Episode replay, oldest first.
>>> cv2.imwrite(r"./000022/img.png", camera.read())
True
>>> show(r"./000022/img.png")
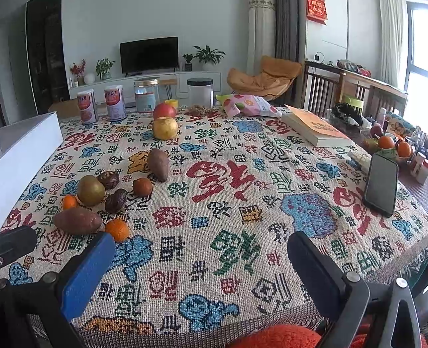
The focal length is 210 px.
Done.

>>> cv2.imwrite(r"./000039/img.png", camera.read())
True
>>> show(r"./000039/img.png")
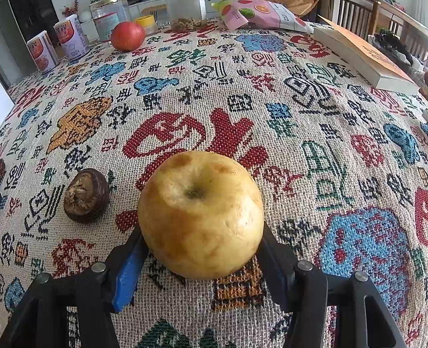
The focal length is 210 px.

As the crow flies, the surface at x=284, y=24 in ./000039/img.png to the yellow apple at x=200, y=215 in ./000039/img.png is 43.7 centimetres.
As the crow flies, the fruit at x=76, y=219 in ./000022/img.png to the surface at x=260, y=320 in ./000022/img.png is 25.4 centimetres.
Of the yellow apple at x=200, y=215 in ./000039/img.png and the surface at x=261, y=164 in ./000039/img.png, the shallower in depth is the yellow apple at x=200, y=215 in ./000039/img.png.
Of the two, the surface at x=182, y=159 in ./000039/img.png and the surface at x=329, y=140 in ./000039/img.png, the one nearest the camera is the surface at x=182, y=159 in ./000039/img.png.
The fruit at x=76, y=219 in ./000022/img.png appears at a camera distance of 22.5 centimetres.
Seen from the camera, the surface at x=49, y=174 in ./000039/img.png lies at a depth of 16.4 centimetres.
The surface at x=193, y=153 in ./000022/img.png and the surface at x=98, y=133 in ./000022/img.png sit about 34.3 centimetres from each other.
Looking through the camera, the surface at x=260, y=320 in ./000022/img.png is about 16.3 centimetres away.
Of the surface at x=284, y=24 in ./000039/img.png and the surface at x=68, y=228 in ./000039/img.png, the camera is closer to the surface at x=68, y=228 in ./000039/img.png.
